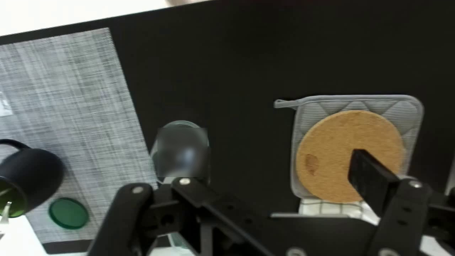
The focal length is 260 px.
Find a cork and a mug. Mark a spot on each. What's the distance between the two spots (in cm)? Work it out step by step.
Cork: pixel (353, 129), depth ≈ 44.2 cm
Mug: pixel (32, 168), depth ≈ 46.9 cm
Offset across the image ≈ 56.7 cm
Depth offset = 46.9 - 44.2 = 2.7 cm
Straight-line distance = sqrt(offset across the image^2 + depth offset^2) = sqrt(56.7^2 + 2.7^2) = 56.8 cm
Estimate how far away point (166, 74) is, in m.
0.441
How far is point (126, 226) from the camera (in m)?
0.087
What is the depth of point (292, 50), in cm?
41.0
